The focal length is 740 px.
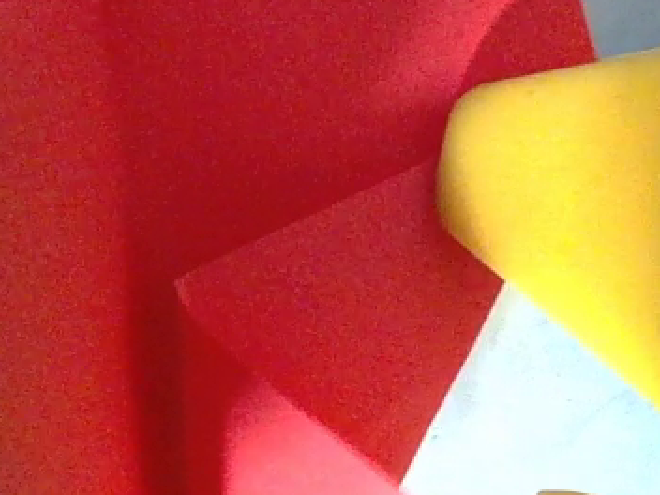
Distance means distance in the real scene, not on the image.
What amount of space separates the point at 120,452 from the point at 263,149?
4.2cm

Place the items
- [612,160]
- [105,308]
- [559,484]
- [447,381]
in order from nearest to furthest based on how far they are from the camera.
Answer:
[612,160], [105,308], [447,381], [559,484]

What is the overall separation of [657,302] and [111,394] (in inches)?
2.44

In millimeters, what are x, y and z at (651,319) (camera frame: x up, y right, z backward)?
(-6, 26, -62)

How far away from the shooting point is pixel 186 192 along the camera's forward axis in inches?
3.64

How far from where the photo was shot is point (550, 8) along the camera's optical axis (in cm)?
11.0

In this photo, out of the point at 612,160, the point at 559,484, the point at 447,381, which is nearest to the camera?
the point at 612,160

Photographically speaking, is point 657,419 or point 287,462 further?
point 657,419

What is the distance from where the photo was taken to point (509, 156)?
0.251ft

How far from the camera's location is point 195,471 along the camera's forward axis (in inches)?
3.82

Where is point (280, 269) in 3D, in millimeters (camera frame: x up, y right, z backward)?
(-3, -7, -98)

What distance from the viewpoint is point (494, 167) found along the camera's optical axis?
0.08 meters

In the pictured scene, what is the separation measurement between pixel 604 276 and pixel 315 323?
44mm

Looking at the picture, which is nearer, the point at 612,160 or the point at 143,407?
the point at 612,160

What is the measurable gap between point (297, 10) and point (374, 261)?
0.04 metres

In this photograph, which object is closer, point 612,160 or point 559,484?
point 612,160

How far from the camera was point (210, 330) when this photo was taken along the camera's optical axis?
9.6 cm

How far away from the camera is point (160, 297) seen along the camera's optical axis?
9.4 centimetres

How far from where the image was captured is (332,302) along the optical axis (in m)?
0.10

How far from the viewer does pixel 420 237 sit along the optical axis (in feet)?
0.34

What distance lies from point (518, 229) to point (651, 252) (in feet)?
0.05

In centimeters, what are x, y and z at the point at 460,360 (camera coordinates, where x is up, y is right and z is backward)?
(-1.8, 2.0, -11.5)
